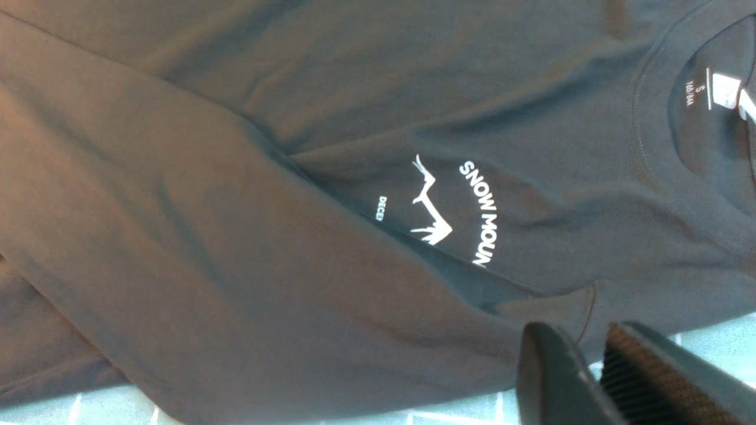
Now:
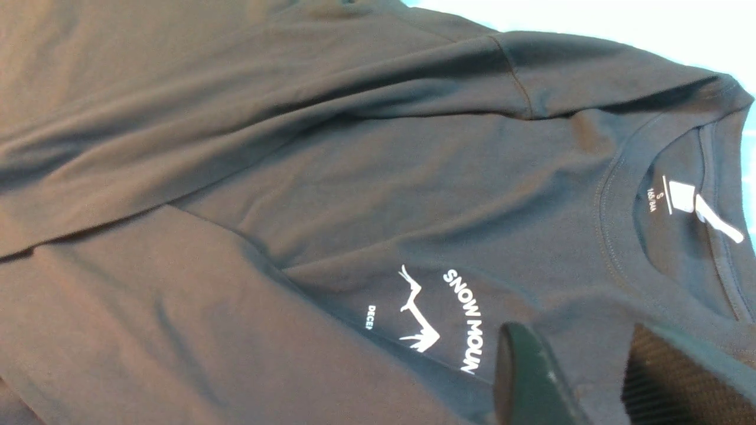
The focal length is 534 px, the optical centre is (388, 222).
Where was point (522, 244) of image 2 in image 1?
[546, 137]
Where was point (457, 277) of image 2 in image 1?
[474, 170]
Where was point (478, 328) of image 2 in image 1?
[492, 222]
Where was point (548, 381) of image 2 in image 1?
on the gripper
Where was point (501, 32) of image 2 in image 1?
out of view
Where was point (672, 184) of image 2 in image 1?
[715, 77]
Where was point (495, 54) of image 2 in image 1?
out of view
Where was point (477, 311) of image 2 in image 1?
[493, 206]
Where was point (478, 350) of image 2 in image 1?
[491, 245]
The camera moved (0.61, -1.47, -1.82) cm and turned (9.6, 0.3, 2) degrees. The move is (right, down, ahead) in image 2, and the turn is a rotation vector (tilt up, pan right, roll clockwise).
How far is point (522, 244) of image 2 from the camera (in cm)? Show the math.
In image 1: (546, 137)
Lens distortion: small
Without the rotation = (546, 137) rotated by (-9.6, -0.3, -2) degrees = (539, 222)
Disparity in y = 222 - 244 = -22 px
Pixels from centre = 222 - 222 = 0 px
Depth = (focal length × move down - pixels from centre × move ahead) / disparity = (534 × (-1.47) - 0 × (-1.82)) / (-22) = (-784.98 - 0) / (-22) = -784.98 / (-22) = 35.7 cm
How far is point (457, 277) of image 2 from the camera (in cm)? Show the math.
In image 1: (474, 170)
Lens distortion: small
Without the rotation = (474, 170) rotated by (-9.6, -0.3, -2) degrees = (471, 257)
Disparity in y = 257 - 277 = -20 px
Pixels from centre = 257 - 222 = 35 px
Depth = (focal length × move down - pixels from centre × move ahead) / disparity = (534 × (-1.47) - 35 × (-1.82)) / (-20) = (-784.98 - (-63.7)) / (-20) = -721.28 / (-20) = 36.1 cm
